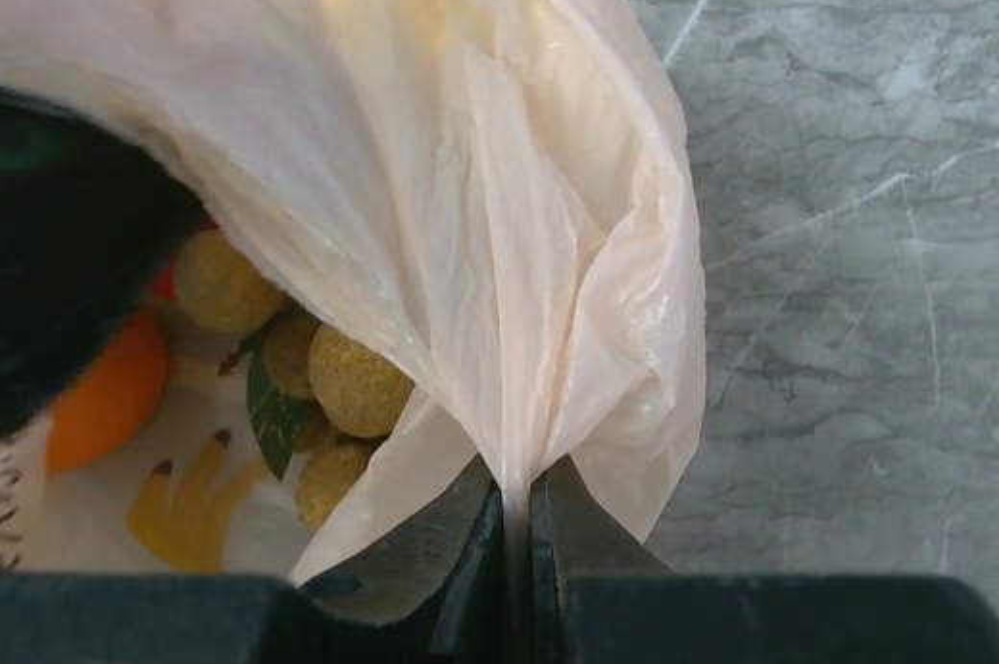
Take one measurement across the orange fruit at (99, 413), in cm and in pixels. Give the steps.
Actual span ~ 5.7 cm
Edges: (48, 470), (164, 342)
Apparent span = sqrt((164 - 48)**2 + (470 - 342)**2) = 173 px
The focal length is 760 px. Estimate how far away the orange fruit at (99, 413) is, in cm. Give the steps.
Distance = focal length * actual span / apparent span = 760 * 5.7 / 173 = 25.0 cm
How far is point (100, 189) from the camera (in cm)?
15.9
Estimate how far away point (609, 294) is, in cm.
14.9
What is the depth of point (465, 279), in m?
0.15
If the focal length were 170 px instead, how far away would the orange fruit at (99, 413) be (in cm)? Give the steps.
Distance = focal length * actual span / apparent span = 170 * 5.7 / 173 = 5.6 cm
